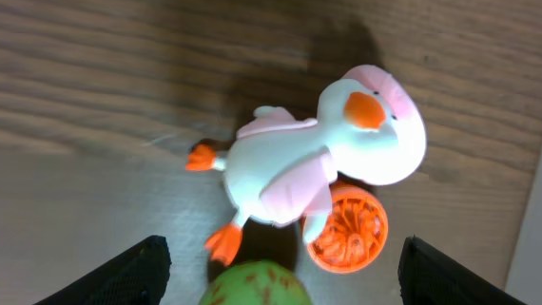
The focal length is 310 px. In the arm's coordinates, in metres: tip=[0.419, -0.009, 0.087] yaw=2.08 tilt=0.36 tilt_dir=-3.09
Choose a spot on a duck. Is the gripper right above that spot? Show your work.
Duck: pixel (305, 159)
Where the gripper would land: (259, 203)
Error right in the picture ≈ 0.022 m
Error up in the picture ≈ 0.020 m
Picture right, in the arm's axes = (cos(yaw), sin(yaw)) = (cos(2.08), sin(2.08)) = (-0.487, 0.873)
Picture up, in the arm's axes = (-sin(yaw), cos(yaw)) = (-0.873, -0.487)
Move = error right · picture right + error up · picture up = 0.022 · (-0.487, 0.873) + 0.020 · (-0.873, -0.487) = (-0.028, 0.009) m
New position = tip + move = (0.419, -0.009) + (-0.028, 0.009) = (0.391, 0.000) m
Distance to move = √((-0.028)² + 0.009²) = 0.029 m
Lined up (within 0.02 m)? 0.029 ≥ 0.02, so no
